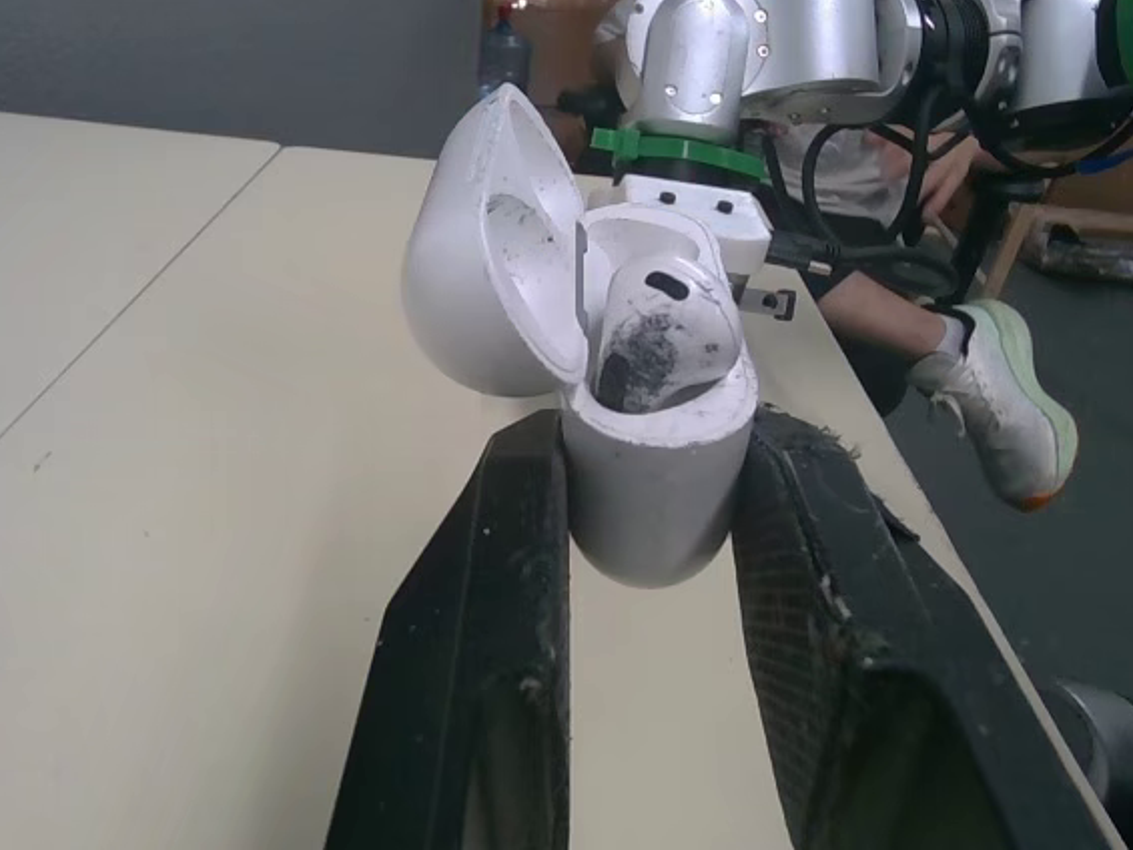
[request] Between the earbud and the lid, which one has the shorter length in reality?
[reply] earbud
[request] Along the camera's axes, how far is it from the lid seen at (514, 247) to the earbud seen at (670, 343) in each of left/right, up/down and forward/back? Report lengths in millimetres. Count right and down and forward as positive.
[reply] (16, 11, -6)
